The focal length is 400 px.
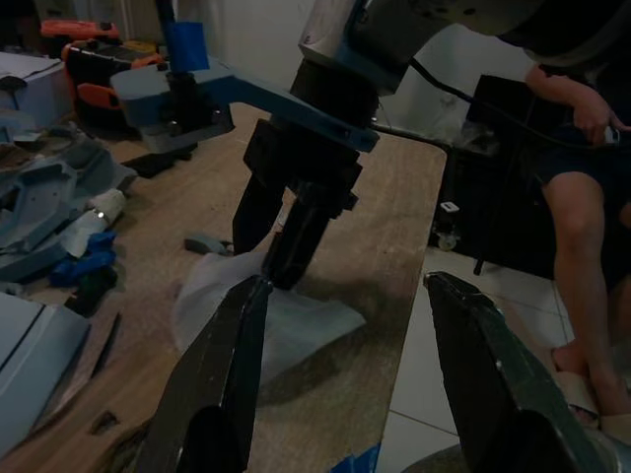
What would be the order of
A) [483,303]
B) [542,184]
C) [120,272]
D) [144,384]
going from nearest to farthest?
[483,303] < [144,384] < [120,272] < [542,184]

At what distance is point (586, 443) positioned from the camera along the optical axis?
0.200 ft

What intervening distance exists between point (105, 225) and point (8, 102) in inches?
7.93

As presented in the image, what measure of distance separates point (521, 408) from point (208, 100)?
15.3 centimetres

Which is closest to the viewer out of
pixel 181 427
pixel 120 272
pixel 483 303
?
pixel 181 427

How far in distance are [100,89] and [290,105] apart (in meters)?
0.316

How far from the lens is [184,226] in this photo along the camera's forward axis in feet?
1.060

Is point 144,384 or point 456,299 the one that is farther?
point 144,384

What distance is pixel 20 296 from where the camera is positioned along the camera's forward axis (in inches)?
9.46

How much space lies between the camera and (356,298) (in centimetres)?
28.3

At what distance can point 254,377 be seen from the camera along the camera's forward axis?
0.285 ft

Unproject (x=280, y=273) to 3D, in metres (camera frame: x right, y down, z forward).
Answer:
(-0.025, 0.024, 0.248)

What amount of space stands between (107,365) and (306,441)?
0.111 metres

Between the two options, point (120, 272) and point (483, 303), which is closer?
point (483, 303)

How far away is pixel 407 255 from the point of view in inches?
13.09

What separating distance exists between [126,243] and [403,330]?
0.686ft

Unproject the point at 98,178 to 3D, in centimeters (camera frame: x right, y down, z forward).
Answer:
(-19.0, -4.8, 34.0)

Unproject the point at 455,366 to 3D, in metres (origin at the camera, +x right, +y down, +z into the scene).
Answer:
(0.030, 0.029, 0.089)

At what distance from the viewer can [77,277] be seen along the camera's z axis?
255mm

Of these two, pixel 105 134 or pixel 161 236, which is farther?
pixel 105 134

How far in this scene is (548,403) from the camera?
0.217 ft

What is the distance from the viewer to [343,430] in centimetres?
20.4

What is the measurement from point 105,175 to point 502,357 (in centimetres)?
35.4
